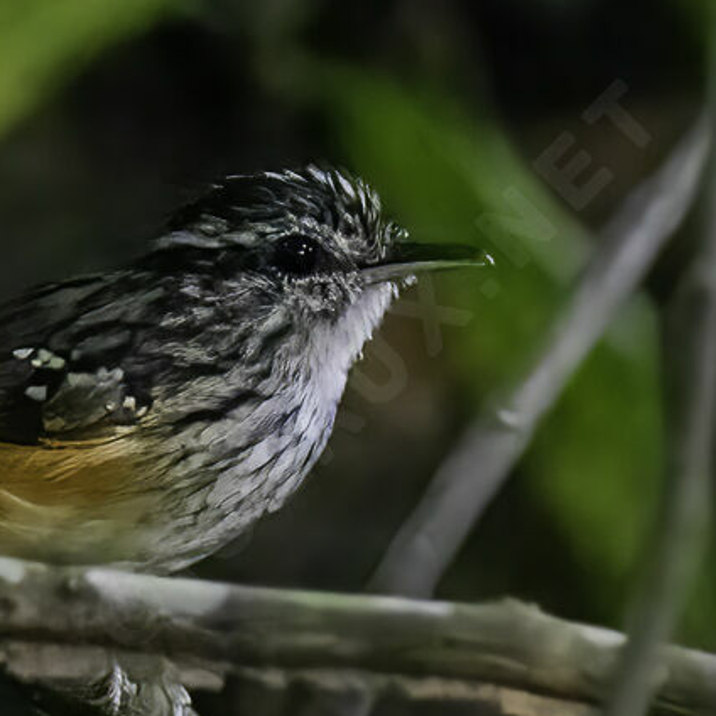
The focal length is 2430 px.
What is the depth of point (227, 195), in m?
0.35
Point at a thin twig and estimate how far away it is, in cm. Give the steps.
Position in the image: (541, 377)
Endpoints: (392, 591), (708, 129)
Size in the image = √((708 - 392)² + (591 - 129)²) = 560 px
Physical size ≈ 8.5 cm
Depth = focal length · physical size / size in the image = 2430 · 8.5 / 560 = 36.9 cm
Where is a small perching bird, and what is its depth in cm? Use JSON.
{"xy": [135, 390], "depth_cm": 33.9}
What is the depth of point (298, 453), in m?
0.35
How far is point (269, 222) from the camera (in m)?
0.35
